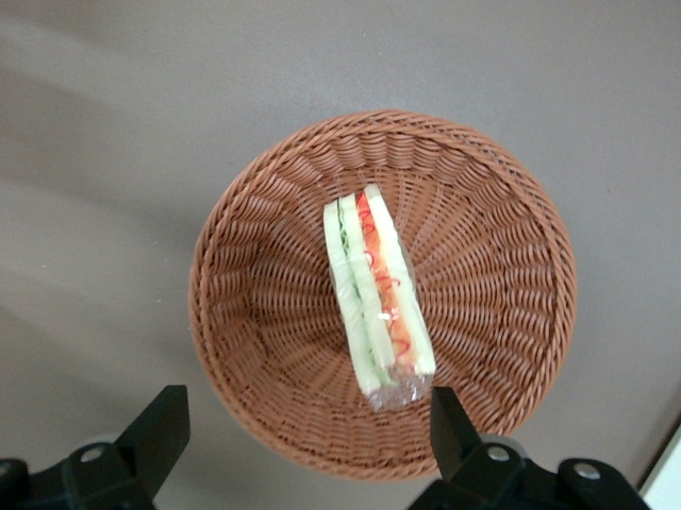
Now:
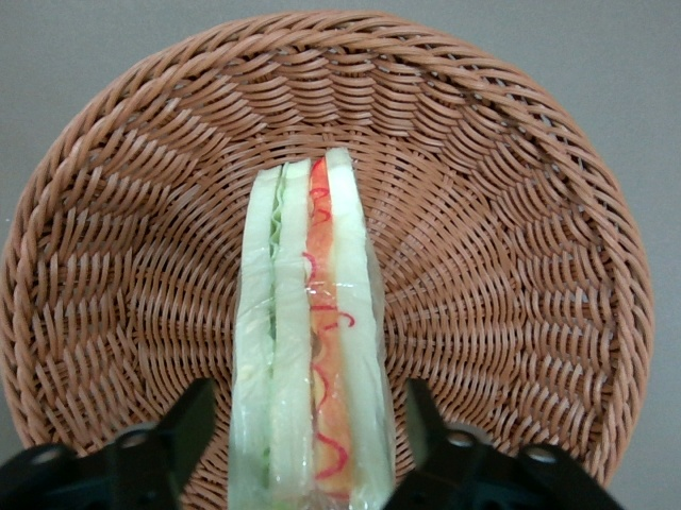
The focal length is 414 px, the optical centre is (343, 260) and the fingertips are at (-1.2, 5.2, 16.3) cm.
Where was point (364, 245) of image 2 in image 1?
[398, 241]
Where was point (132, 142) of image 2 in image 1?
[251, 203]
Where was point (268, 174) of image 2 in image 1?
[331, 207]
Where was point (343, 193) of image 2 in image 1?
[380, 214]
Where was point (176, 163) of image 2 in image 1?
[271, 208]
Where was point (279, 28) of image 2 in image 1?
[330, 128]
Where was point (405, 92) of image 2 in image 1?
[406, 147]
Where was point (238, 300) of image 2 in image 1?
[334, 282]
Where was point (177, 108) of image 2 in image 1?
[275, 179]
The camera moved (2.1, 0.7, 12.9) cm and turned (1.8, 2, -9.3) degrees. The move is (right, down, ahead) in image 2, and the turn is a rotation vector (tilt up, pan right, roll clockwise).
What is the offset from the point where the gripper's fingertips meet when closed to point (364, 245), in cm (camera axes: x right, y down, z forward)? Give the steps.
In image 1: (398, 241)
Lens distortion: small
With the camera's turn undone = (398, 241) rotated by (-1.8, -2, 9.3) degrees = (385, 262)
Parallax in x = 385 - 364 = 21 px
Pixels from centre = 385 - 343 = 42 px
Depth = (focal length × move right - pixels from centre × move ahead) / parallax = (414 × 2.1 - 42 × 12.9) / 21 = (869.4 - 541.8) / 21 = 327.6 / 21 = 15.6 cm
Right of the camera = (x - centre x) × depth / focal length = (364 - 343) × 15.6 / 414 = 0.8 cm
Down from the camera = (y - centre y) × depth / focal length = (245 - 260) × 15.6 / 414 = -0.6 cm
From the fingertips = (right, down, depth) - fingertips = (0.8, -0.6, 15.6) - (-1.2, 5.2, 16.3) = (2.0, -5.8, -0.7) cm
Between the fingers? no
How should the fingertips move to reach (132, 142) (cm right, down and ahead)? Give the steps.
In image 1: (251, 203)
Lens distortion: small
With the camera's turn undone = (251, 203) rotated by (-1.8, -2, 9.3) degrees = (246, 200)
Parallax in x = 246 - 132 = 114 px
Pixels from centre = 246 - 343 = -97 px
Depth = (focal length × move right - pixels from centre × move ahead) / parallax = (414 × 2.1 - (-97) × 12.9) / 114 = (869.4 - (-1251.3)) / 114 = 2120.7 / 114 = 18.6 cm
Right of the camera = (x - centre x) × depth / focal length = (132 - 343) × 18.6 / 414 = -9.5 cm
Down from the camera = (y - centre y) × depth / focal length = (142 - 260) × 18.6 / 414 = -5.3 cm
From the fingertips = (right, down, depth) - fingertips = (-9.5, -5.3, 18.6) - (-1.2, 5.2, 16.3) = (-8.3, -10.5, 2.3) cm
Between the fingers? no
